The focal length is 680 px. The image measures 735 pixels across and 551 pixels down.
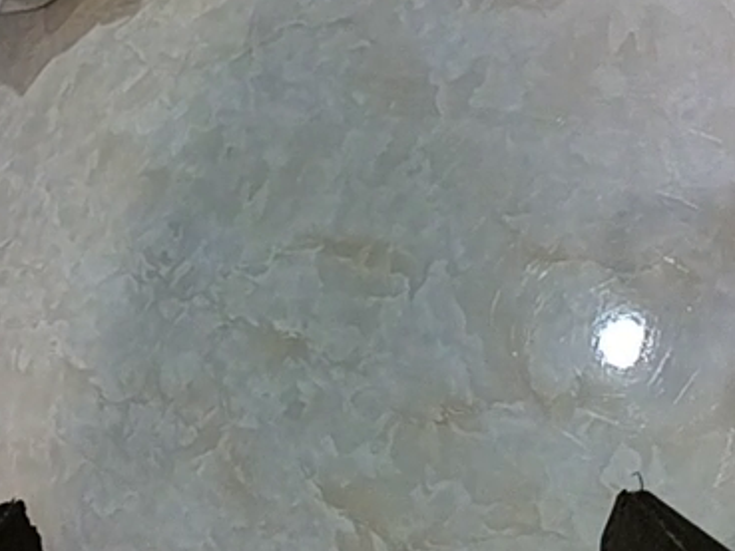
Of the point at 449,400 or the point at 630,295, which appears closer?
the point at 630,295

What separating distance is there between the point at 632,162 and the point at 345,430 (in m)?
0.166

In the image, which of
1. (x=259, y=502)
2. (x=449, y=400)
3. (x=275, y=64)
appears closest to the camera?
(x=449, y=400)

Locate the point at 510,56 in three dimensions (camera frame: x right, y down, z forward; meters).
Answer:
(0.069, -0.102, 0.304)

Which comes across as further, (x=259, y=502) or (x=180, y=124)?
(x=180, y=124)

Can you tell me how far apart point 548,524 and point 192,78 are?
324mm

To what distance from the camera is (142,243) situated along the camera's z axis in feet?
1.247

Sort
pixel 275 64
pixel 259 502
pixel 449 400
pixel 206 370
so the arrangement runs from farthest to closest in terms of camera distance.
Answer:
pixel 275 64 > pixel 206 370 > pixel 259 502 > pixel 449 400

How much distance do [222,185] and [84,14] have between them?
0.255 metres

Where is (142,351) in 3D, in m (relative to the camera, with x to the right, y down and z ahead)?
(-0.122, 0.043, 0.357)

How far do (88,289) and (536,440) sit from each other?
276mm

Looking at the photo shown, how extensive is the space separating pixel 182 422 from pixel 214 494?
0.139 feet

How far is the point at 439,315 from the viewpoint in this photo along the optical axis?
0.942 feet

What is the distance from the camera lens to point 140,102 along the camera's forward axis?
1.376ft

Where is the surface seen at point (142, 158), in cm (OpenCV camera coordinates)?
(-14.0, -7.2, 40.3)

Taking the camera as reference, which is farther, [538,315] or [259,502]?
[259,502]

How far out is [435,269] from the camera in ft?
0.964

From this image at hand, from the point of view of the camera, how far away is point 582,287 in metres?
0.263

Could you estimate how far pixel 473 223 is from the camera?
29.1 centimetres

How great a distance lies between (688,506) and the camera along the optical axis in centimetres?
22.1

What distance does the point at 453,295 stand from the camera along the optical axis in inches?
11.28

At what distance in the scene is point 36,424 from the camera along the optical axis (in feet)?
1.249

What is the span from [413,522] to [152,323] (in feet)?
0.594
